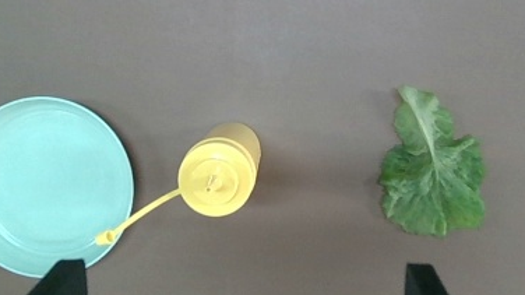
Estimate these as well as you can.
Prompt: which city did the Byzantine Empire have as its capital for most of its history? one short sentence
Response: Its capital was Constantinople.

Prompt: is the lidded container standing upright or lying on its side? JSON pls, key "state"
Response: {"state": "upright"}

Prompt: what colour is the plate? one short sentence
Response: The plate is light turquoise.

Prompt: Okay, and how long is the leaf at column 433, row 169? A rough figure will do. Write numbers in words.
Response: one hundred fifty-six millimetres

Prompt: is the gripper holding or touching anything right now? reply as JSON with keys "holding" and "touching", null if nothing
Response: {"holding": null, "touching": null}

Prompt: Could you tell me whether the leaf at column 433, row 169 would fit into a gap 160 millimetres wide?
Response: yes

